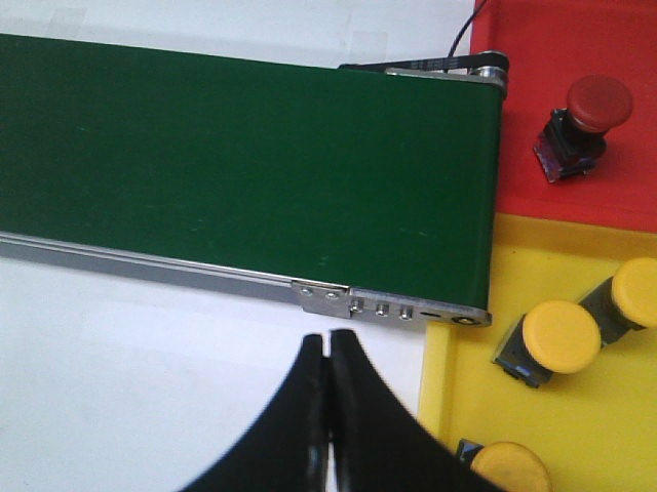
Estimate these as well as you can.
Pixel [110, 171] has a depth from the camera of 32.5 cm.
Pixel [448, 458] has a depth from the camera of 6.7 cm.
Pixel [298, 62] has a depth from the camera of 43.3 cm.
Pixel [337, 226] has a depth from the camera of 30.2 cm.
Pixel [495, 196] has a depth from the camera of 30.6 cm.
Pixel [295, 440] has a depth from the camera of 7.2 cm.
